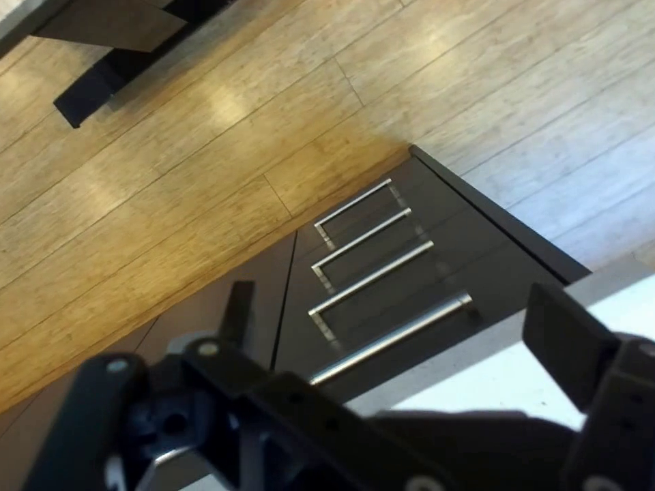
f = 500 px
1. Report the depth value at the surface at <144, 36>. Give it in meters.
0.91 metres
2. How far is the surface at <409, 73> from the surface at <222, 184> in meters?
0.55 metres
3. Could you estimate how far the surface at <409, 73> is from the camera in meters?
1.25 metres
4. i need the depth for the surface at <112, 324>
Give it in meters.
1.46 metres
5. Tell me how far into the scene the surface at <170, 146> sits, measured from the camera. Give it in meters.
1.28 metres
